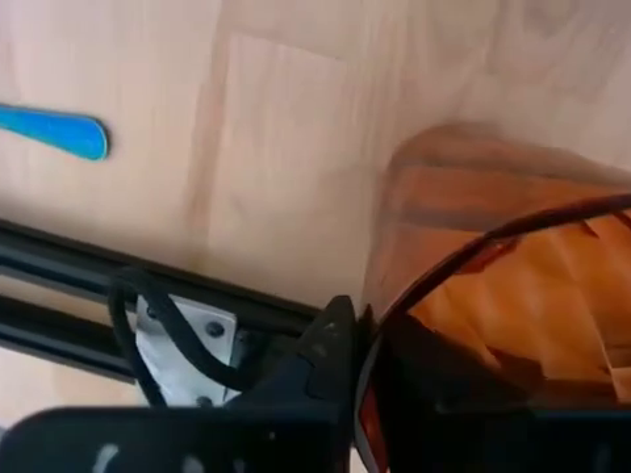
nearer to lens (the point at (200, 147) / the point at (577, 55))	The point at (577, 55).
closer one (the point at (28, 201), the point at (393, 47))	The point at (393, 47).
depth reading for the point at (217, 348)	20.6 cm.
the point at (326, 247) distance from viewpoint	20.0 cm.
